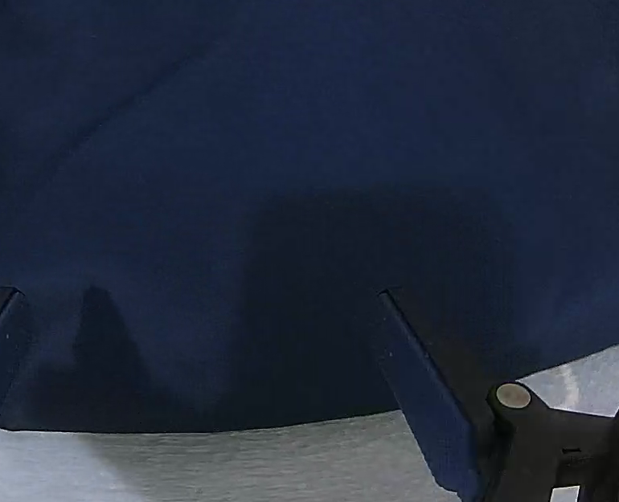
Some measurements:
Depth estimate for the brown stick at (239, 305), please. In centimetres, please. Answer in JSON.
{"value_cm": null}
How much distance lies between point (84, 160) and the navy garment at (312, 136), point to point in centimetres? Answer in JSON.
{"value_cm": 8.5}
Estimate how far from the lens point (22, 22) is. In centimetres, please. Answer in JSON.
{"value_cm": 17.9}
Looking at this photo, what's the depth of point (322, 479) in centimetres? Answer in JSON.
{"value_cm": 14.8}
